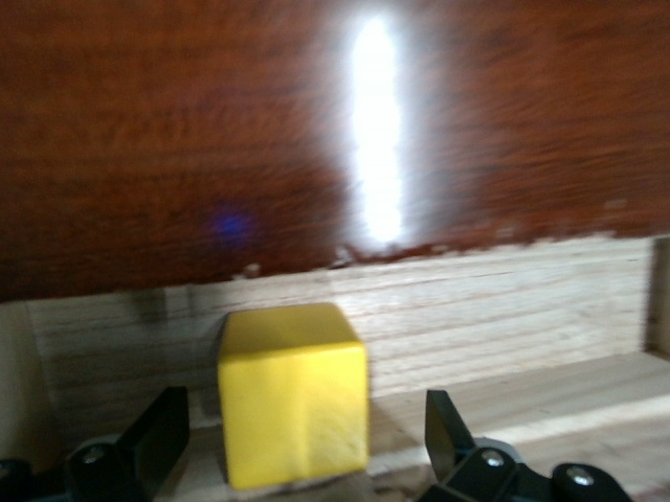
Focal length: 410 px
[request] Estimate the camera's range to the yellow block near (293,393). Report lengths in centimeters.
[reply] Around 13.4 cm.
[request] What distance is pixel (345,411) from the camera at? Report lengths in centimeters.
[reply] Around 13.9 cm.
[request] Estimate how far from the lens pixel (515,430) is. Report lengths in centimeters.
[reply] Around 16.8 cm.
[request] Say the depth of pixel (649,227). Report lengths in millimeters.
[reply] Around 104 mm.
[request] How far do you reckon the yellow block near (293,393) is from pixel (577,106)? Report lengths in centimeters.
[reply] Around 11.5 cm.
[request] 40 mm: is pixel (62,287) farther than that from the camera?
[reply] Yes.
